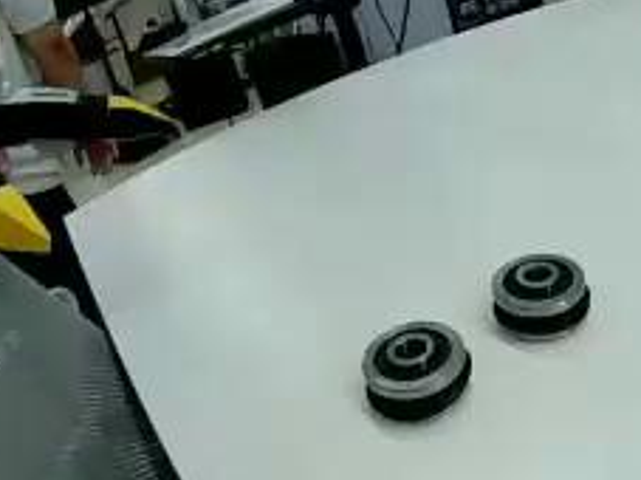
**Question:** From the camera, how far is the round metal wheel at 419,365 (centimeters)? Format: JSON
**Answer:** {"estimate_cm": 23.4}

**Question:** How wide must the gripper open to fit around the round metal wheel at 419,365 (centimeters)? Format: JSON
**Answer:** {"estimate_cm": 4.3}

